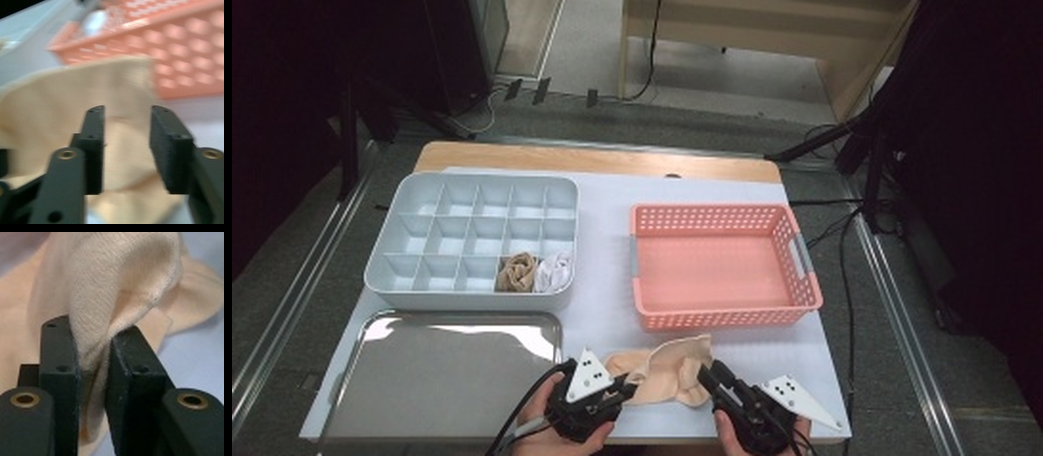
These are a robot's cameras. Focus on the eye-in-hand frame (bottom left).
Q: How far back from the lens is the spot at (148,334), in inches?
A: Around 6.6 inches
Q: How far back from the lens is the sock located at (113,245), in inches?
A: Around 3.6 inches
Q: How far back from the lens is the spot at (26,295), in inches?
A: Around 6.3 inches
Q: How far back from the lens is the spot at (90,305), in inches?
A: Around 3.6 inches
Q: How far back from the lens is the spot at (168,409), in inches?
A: Around 2.9 inches
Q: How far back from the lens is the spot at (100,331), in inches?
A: Around 3.7 inches
